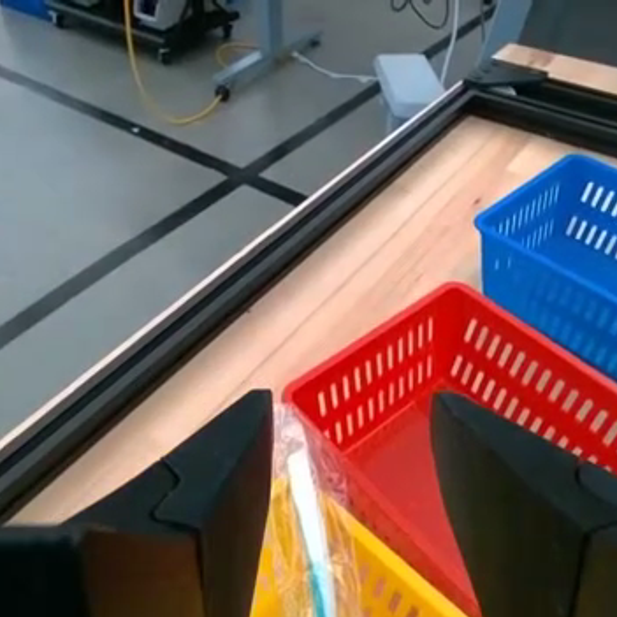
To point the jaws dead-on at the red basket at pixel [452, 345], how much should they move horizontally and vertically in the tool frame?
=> Right by 6.5 centimetres, down by 5.5 centimetres
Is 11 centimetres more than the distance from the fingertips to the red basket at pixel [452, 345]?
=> No
